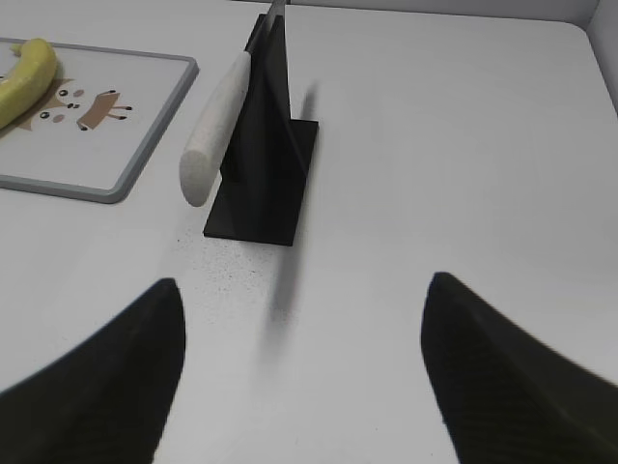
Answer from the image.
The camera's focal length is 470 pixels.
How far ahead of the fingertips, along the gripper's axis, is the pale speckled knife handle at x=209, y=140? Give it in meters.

0.159 m.

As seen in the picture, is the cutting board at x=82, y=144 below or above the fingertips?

Above.

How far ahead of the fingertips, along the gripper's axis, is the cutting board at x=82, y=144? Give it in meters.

0.366 m.

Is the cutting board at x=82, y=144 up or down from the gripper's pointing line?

Down.

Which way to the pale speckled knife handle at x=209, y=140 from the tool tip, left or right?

Left.

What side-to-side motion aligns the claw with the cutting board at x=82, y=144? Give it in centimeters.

Left 21.5 cm.

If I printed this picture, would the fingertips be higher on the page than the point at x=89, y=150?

No.

